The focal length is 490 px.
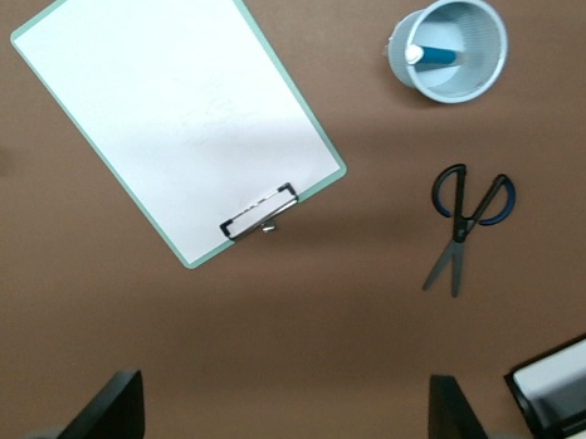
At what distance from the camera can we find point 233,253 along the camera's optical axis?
57.7cm

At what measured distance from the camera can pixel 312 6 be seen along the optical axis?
1.619 ft

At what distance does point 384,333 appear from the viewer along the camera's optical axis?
606 mm

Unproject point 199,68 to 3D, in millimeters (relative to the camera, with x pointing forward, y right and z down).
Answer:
(513, -98, -158)

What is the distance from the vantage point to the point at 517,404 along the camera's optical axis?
0.623 meters

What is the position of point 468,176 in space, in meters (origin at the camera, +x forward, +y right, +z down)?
(0.543, 0.200, -0.049)

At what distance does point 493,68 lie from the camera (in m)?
0.420

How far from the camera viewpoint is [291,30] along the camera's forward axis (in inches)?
19.73

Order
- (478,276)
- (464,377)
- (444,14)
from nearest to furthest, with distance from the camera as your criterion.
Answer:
(444,14) → (478,276) → (464,377)

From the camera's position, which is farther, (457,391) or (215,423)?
(215,423)

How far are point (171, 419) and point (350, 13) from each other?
0.544 meters

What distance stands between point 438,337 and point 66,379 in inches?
18.60

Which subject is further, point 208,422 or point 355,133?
point 208,422

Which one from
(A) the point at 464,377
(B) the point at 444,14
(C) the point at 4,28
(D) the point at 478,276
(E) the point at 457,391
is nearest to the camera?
(E) the point at 457,391

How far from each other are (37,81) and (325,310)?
40.8 cm

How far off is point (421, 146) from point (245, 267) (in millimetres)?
247

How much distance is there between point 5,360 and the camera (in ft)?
2.050

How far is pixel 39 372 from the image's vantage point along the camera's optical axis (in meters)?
0.629

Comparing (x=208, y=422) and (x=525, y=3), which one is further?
(x=208, y=422)

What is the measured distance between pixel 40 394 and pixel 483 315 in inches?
22.40

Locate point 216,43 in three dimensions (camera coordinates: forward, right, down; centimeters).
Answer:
(50.5, -7.8, -18.2)

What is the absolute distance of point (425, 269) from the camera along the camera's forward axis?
1.899ft

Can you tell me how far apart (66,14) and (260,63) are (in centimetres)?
20.2
